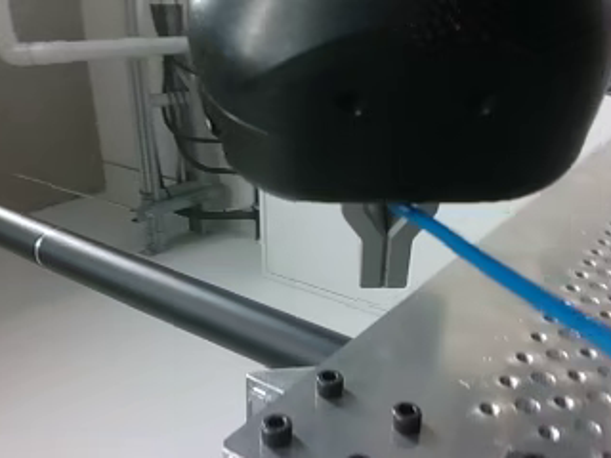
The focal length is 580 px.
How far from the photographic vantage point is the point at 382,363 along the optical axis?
8.66 inches

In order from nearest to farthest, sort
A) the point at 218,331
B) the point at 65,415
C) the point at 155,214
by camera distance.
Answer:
the point at 218,331, the point at 65,415, the point at 155,214

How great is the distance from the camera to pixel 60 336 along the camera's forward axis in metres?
1.501

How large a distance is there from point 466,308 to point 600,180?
0.962ft

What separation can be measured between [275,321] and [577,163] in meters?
0.378

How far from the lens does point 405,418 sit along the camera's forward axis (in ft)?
0.597

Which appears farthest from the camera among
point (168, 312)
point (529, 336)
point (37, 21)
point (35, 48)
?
point (37, 21)

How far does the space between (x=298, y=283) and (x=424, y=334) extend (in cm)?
152.7

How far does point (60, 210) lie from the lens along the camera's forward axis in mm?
2367

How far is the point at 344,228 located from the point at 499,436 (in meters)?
1.421

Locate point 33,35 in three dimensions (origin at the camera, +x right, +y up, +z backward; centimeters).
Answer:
(-100.0, 71.4, -223.7)

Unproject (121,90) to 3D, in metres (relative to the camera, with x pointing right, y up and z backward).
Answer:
(-0.721, 0.543, -2.356)

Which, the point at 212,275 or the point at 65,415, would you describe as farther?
the point at 212,275

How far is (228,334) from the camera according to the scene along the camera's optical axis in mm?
311

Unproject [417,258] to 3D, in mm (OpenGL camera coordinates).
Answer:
(288, -76, -1479)

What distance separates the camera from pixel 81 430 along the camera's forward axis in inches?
46.45

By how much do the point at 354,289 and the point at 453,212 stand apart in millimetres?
393

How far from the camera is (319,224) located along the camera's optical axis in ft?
5.416

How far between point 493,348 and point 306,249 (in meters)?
1.475

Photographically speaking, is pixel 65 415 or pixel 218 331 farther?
pixel 65 415

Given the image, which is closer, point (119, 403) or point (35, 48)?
point (119, 403)

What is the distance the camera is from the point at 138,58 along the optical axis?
1803 millimetres

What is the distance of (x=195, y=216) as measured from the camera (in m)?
2.085
